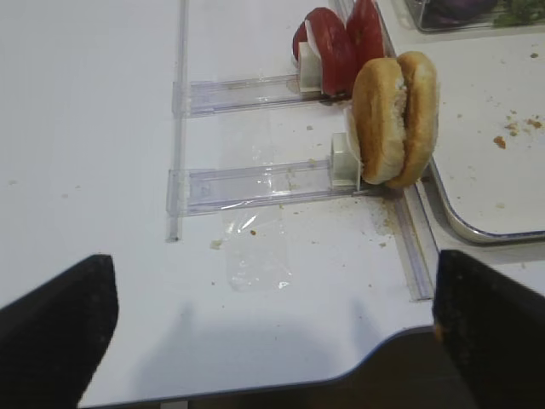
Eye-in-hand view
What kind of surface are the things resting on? They are on a shiny white tabletop.
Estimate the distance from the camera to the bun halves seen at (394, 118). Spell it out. twenty-five centimetres
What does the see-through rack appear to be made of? Clear plastic
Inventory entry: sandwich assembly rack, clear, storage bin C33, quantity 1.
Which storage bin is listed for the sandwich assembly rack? The rack is listed in storage bin C33.
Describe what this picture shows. A bun and some red, tomato-like pieces stand in a clear rack on a white table, with trays along the right side and dark gripper fingers at the lower edges.
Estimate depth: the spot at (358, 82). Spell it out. thirty centimetres
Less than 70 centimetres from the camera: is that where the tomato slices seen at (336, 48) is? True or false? true
